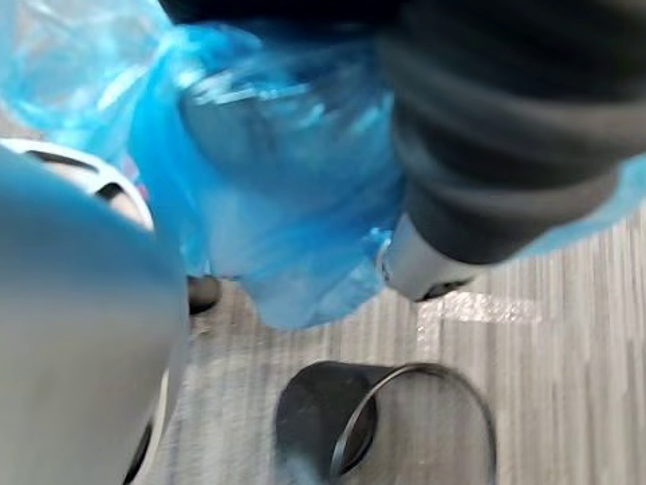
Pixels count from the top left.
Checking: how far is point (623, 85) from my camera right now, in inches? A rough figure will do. 2 in
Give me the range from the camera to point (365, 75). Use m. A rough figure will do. 0.10 m
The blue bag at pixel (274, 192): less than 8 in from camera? Yep
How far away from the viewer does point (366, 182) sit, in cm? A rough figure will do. 11 cm
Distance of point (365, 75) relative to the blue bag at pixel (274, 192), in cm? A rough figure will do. 4 cm
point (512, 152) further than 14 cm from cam Nope
